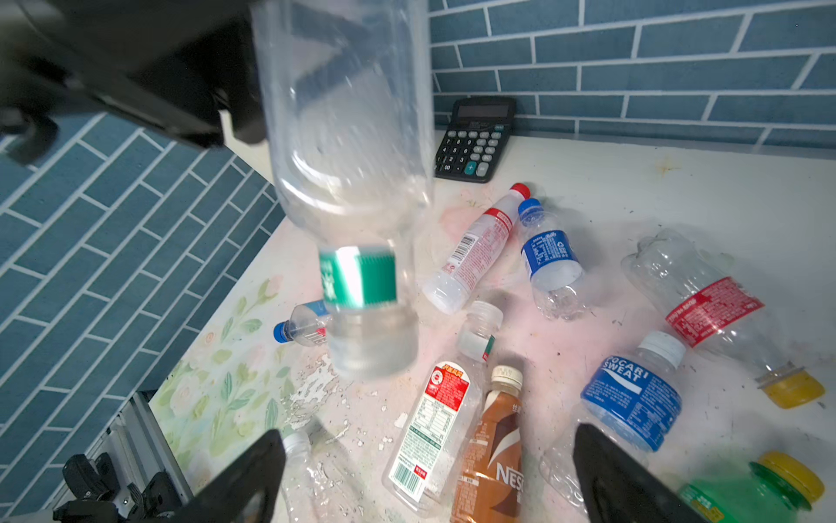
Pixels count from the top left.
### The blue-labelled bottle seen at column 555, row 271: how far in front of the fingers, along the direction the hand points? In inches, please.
about 9 in

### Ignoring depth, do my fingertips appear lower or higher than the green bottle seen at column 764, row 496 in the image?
higher

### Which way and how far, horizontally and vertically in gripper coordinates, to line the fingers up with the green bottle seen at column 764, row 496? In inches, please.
right: 10 in and down: 6 in

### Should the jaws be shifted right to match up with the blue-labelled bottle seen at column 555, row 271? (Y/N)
Y

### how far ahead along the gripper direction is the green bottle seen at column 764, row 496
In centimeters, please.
about 7 cm

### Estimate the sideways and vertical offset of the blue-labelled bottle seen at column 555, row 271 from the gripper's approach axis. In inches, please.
right: 6 in and down: 2 in

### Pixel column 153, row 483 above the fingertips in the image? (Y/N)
N

